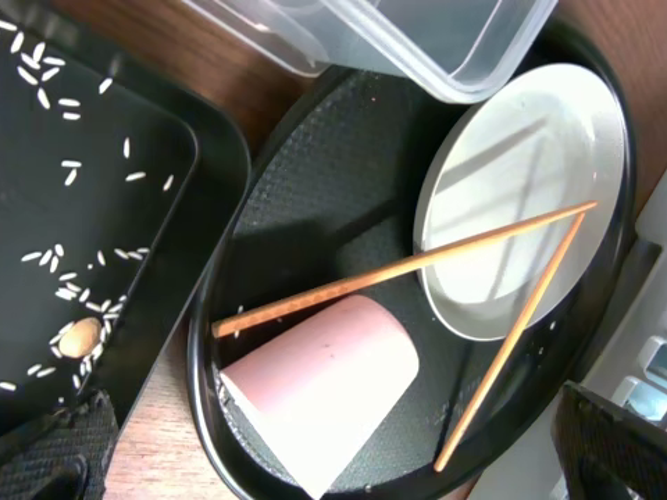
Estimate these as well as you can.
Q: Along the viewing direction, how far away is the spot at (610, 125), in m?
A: 0.305m
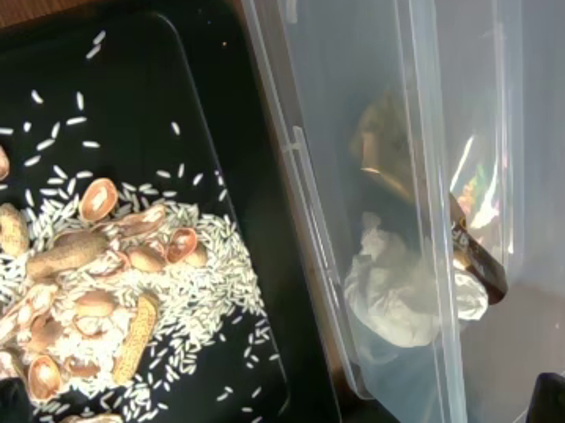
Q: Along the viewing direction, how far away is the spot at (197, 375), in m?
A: 0.278m
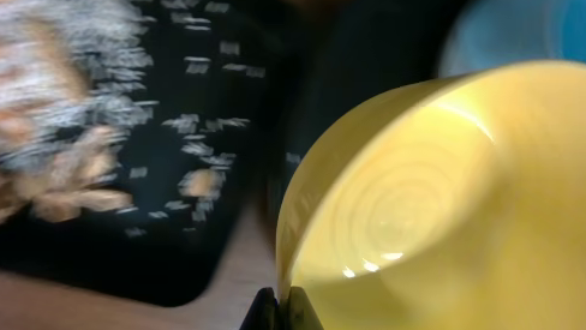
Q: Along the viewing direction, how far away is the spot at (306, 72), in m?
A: 0.255m
